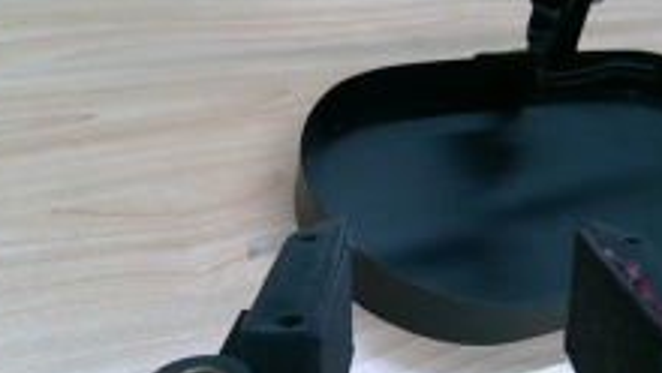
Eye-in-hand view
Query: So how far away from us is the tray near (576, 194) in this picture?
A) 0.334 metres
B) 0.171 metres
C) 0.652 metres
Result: A
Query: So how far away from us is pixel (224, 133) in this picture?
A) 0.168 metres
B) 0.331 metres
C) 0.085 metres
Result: B
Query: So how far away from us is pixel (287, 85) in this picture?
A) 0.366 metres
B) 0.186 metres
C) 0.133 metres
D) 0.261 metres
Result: A
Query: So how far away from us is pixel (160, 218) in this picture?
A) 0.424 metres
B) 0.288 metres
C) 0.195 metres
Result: B
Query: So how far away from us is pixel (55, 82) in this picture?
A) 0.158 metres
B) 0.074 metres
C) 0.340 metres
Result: C
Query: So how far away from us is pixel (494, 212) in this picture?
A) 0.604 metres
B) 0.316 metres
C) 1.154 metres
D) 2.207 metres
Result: B
